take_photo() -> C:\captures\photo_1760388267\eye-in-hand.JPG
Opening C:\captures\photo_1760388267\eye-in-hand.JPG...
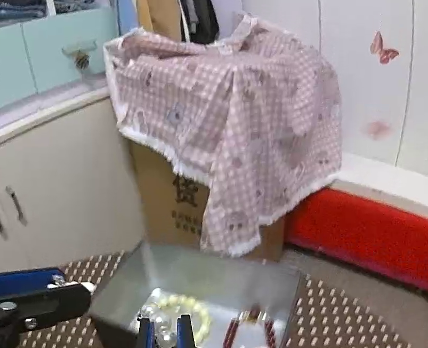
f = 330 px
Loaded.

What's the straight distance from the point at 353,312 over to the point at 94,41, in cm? 109 cm
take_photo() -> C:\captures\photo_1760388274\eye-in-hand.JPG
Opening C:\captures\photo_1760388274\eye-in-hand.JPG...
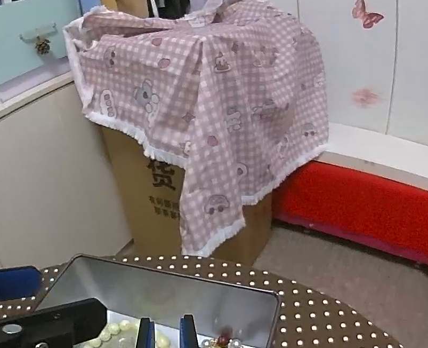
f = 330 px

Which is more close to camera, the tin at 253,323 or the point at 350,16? the tin at 253,323
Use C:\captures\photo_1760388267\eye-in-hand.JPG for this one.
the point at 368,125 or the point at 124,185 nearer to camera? the point at 124,185
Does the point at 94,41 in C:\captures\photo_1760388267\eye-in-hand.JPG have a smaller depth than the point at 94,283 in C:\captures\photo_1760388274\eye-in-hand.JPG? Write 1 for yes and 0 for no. 0
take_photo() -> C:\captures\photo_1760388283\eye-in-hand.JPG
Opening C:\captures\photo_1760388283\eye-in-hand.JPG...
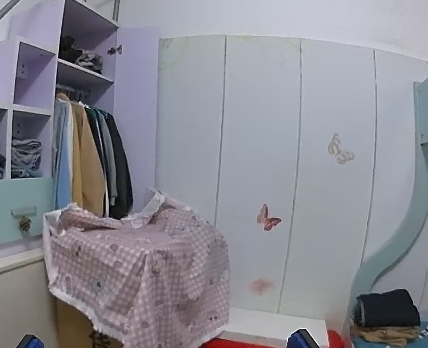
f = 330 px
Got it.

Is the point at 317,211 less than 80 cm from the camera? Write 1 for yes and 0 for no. 0
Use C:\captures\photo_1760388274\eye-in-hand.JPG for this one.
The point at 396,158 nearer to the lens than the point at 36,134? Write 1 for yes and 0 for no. 0
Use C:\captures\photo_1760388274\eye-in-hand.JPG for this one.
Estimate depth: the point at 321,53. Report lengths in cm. 127 cm
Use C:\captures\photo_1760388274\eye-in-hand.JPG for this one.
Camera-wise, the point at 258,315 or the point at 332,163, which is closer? the point at 258,315
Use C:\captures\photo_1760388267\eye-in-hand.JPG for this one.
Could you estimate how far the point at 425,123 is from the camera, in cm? 121 cm
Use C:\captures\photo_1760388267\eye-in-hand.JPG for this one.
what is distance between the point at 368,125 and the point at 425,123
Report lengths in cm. 27 cm
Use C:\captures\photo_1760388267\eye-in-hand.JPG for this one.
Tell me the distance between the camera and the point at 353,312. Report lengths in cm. 28 cm
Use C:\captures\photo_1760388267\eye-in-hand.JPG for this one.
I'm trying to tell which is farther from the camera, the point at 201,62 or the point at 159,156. the point at 159,156
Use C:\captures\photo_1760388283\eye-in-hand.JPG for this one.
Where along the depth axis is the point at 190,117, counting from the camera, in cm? 179 cm
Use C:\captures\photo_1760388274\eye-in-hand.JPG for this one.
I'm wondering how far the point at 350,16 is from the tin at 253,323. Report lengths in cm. 131 cm
